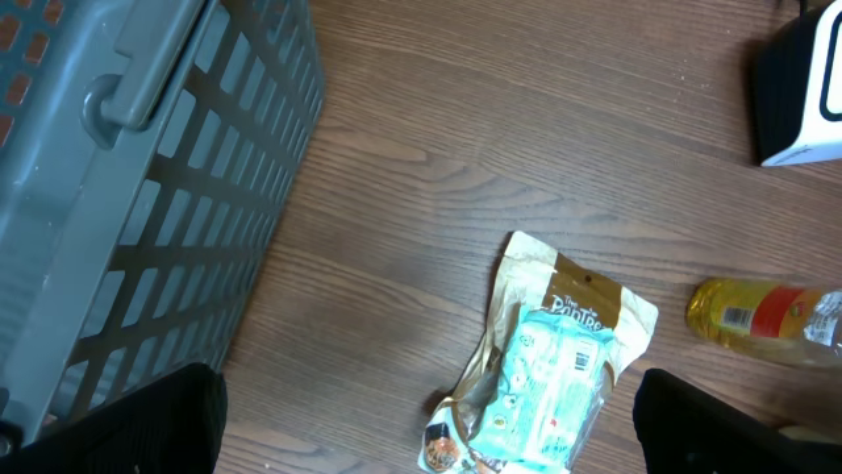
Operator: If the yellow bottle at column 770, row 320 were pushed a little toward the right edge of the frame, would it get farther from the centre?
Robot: Yes.
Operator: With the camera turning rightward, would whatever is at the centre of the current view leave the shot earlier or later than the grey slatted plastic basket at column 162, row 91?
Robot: Later.
